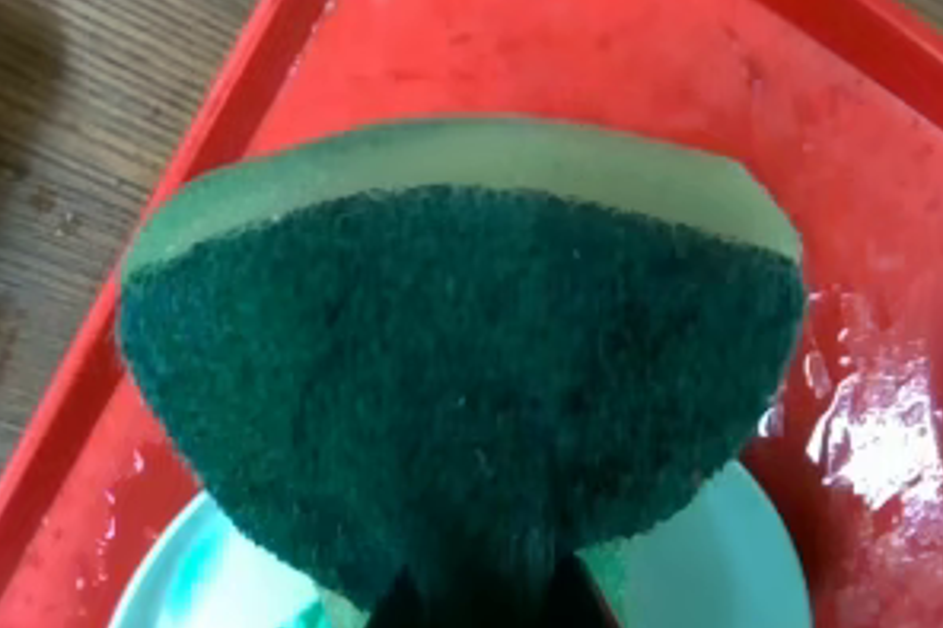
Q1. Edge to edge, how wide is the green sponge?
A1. roughly 5.4 cm

